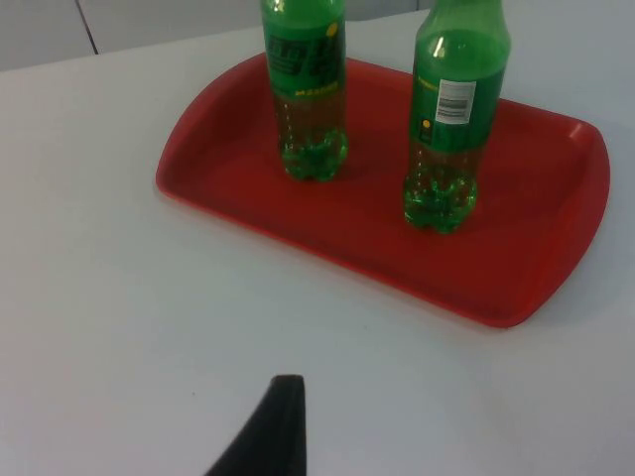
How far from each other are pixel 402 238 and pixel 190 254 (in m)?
0.178

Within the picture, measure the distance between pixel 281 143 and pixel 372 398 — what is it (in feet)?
0.786

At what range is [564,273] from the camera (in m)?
0.457

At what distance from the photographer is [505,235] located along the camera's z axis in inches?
19.97

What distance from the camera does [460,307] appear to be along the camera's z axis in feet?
1.499

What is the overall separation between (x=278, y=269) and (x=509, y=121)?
277 mm

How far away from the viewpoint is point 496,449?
0.395 m

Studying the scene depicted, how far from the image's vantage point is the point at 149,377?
43.8 centimetres

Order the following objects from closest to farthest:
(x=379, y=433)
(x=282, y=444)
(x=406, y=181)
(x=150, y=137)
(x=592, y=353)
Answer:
(x=282, y=444) < (x=379, y=433) < (x=592, y=353) < (x=406, y=181) < (x=150, y=137)

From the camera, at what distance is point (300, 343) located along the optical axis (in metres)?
0.451

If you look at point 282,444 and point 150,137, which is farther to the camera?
point 150,137

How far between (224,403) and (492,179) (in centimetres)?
30.6

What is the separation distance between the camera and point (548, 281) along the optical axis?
1.501ft

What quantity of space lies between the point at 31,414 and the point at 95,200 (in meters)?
0.205

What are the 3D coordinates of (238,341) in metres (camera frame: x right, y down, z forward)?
(-0.062, 0.069, 0.454)

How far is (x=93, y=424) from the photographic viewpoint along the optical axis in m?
0.417

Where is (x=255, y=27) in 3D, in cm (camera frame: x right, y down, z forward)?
(-7.9, -26.5, 73.1)

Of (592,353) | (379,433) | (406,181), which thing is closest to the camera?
(379,433)

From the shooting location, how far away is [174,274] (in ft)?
1.629

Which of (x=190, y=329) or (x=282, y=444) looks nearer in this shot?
(x=282, y=444)

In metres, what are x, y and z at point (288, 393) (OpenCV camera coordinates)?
(-0.006, 0.025, 0.106)

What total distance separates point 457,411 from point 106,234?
0.324m

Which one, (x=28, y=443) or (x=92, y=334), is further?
(x=92, y=334)
